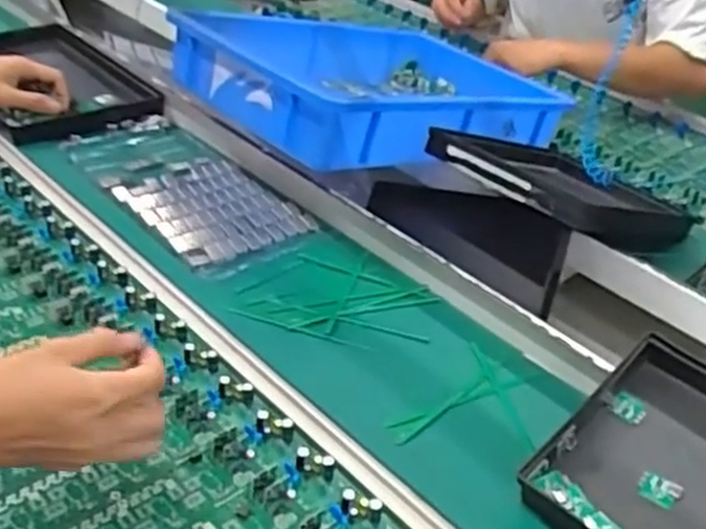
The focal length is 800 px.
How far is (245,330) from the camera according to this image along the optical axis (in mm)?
699

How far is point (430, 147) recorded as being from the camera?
802 millimetres

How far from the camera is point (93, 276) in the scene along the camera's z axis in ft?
2.453

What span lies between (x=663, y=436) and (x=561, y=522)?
0.111m

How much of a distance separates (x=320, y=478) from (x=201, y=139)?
0.539 m

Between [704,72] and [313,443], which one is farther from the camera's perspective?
[704,72]

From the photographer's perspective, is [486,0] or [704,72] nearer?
[704,72]

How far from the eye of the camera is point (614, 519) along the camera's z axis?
543mm

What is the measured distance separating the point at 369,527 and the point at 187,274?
323 mm

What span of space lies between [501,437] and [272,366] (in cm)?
19.4

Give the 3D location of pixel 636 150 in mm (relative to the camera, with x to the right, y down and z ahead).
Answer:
(407, -165, 1137)

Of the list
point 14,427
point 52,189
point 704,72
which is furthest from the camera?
point 704,72

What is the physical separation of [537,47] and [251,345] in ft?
2.413

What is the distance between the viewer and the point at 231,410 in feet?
2.048

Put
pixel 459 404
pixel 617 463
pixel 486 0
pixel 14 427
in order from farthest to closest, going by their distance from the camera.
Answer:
pixel 486 0, pixel 459 404, pixel 617 463, pixel 14 427

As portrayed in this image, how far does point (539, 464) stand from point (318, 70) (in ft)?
2.547

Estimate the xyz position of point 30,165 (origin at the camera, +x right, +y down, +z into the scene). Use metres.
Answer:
(-0.362, -0.111, 0.914)

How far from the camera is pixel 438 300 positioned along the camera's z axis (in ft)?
2.482

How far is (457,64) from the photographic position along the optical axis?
114.3 cm

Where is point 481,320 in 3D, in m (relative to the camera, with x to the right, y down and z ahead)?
(0.119, 0.052, 0.734)

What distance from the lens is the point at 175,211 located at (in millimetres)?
846

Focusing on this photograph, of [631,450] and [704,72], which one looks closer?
[631,450]

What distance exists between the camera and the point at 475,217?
0.851 meters
